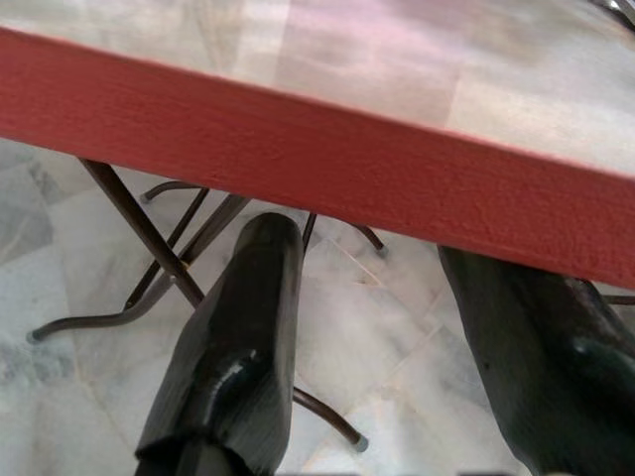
The surface at (376, 314) vs the surface at (531, 160), which is nearer the lens?
the surface at (531, 160)
closer one? the surface at (52, 175) / the surface at (535, 277)
the surface at (535, 277)
between the surface at (415, 313) and the surface at (24, 78) which is further from camera
the surface at (415, 313)
Tell me the distance between the surface at (24, 78) and the surface at (415, 313).
892 mm
Please compute the straight-line distance between the surface at (376, 314) and the surface at (531, 160).
840 mm
